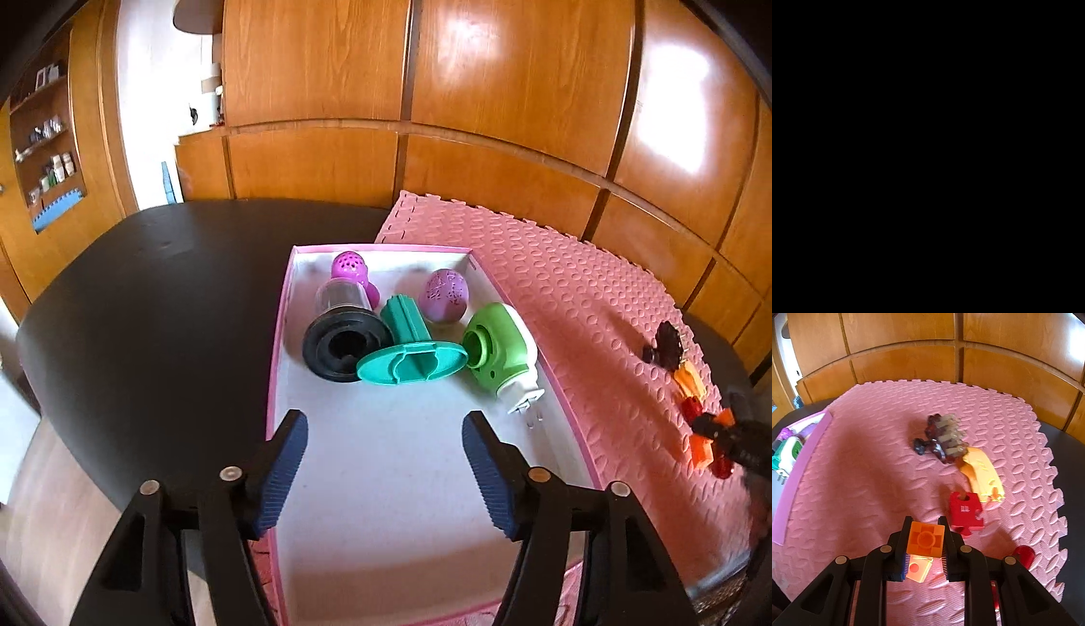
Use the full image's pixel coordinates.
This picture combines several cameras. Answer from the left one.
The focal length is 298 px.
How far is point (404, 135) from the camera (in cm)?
42.8
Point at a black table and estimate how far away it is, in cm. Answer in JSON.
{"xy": [145, 309], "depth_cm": 29.9}
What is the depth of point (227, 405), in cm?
21.5
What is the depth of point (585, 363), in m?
0.25
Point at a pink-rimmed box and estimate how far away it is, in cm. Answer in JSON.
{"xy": [277, 367], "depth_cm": 18.3}
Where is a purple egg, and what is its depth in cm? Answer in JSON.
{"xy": [445, 294], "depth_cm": 24.1}
